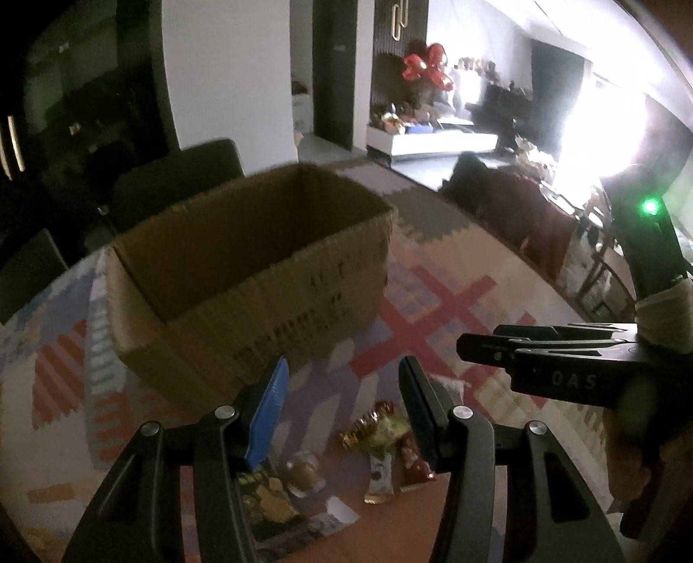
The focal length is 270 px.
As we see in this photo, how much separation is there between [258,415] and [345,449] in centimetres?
18.2

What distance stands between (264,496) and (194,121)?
136.2 centimetres

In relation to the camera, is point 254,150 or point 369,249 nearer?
point 369,249

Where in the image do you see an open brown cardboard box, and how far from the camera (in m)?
[243,269], 0.315 m

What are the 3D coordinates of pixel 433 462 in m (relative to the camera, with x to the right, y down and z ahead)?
(0.026, 0.049, 0.064)

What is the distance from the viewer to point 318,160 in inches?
97.93

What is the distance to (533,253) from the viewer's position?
44.9cm

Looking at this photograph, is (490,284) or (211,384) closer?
(211,384)

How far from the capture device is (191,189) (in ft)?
1.768

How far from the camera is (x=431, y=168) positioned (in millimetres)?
2368

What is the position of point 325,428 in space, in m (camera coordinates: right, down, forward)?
(-0.017, 0.130, 0.235)

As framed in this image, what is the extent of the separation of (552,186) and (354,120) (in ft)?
6.637

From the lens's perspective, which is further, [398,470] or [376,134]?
[376,134]

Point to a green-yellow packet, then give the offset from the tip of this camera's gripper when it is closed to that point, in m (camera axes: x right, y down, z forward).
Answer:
[269,497], offset (-0.065, 0.144, 0.047)

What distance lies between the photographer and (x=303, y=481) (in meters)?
0.191

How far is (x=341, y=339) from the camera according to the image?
29.0 centimetres

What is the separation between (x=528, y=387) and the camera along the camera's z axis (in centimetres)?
8.5

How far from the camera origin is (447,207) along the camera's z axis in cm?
50.5

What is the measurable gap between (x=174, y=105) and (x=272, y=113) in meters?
0.512
